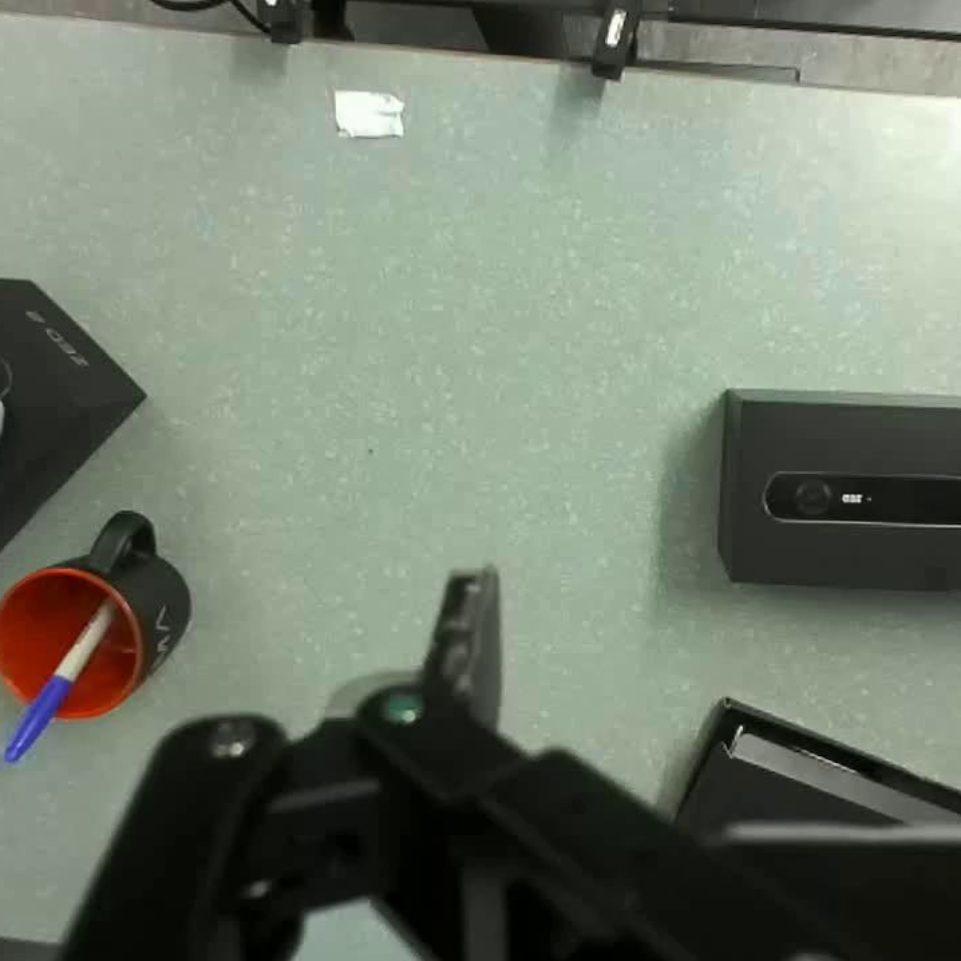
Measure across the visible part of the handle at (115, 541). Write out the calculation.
Real span ≈ 4.2 cm
Edge pixels: (89, 553), (152, 525)
Span in the image = √((152 - 89)² + (553 - 525)²) = 69 px
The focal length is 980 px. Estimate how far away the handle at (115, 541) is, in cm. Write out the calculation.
Distance = focal length × real span / span in the image = 980 × 4.2 / 69 = 59.7 cm
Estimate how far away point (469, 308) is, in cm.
59.4
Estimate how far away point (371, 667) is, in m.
0.64
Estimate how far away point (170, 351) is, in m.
0.61
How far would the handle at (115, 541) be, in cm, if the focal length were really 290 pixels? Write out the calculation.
Distance = focal length × real span / span in the image = 290 × 4.2 / 69 = 17.7 cm
